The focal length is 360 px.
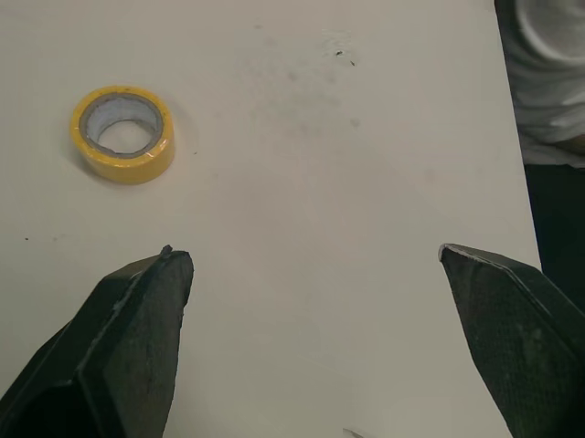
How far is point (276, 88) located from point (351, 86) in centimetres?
5.3

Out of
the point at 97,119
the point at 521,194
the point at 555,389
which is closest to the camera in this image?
the point at 555,389

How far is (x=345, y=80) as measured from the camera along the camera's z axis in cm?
24.5

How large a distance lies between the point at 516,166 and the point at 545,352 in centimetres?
22.8

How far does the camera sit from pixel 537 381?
0.06m

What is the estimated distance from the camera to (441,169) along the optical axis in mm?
233

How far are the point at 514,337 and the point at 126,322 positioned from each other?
0.07m

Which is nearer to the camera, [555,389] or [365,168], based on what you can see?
[555,389]

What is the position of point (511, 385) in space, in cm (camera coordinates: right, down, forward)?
(4.3, 3.3, 7.0)

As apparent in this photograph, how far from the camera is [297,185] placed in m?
0.21

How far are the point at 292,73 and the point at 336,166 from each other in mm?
73

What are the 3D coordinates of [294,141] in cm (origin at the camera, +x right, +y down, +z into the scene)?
(0.1, -4.7, 21.7)

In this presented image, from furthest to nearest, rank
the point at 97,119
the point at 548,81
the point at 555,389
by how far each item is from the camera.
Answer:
the point at 548,81 > the point at 97,119 > the point at 555,389

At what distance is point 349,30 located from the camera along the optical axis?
26.3cm

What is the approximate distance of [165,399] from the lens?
0.07 meters

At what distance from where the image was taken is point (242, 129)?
0.696 feet

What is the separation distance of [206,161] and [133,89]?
1.98 inches

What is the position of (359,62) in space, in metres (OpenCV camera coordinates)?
(0.048, -0.112, 0.254)

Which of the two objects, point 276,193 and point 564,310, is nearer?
point 564,310

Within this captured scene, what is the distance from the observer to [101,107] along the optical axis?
0.17 m

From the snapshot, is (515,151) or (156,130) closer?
(156,130)

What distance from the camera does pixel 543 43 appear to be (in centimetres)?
48.6

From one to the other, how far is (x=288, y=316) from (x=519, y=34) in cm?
52.6
